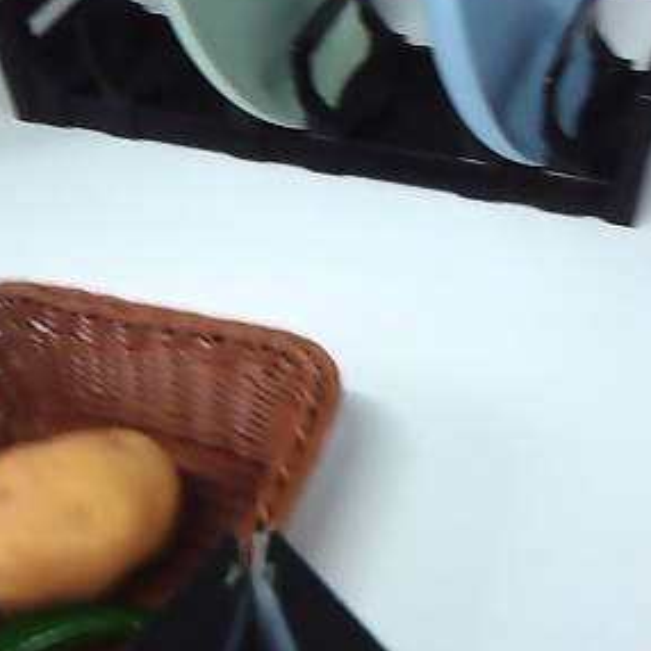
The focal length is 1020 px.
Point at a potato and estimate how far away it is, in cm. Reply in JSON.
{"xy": [58, 515], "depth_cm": 37.5}
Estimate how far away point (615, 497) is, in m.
0.440
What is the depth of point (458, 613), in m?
0.412
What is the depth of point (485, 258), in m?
0.552
